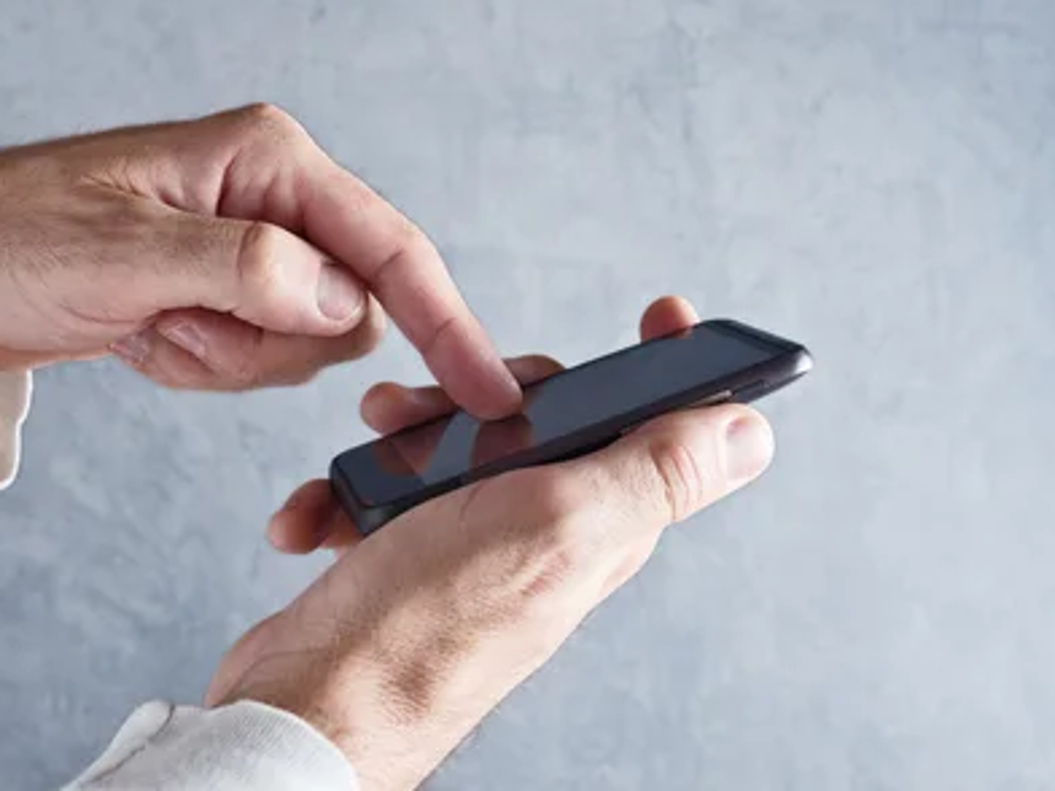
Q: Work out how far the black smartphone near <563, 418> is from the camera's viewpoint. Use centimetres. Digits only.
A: 61.4
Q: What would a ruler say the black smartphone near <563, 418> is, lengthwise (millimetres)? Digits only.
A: 115
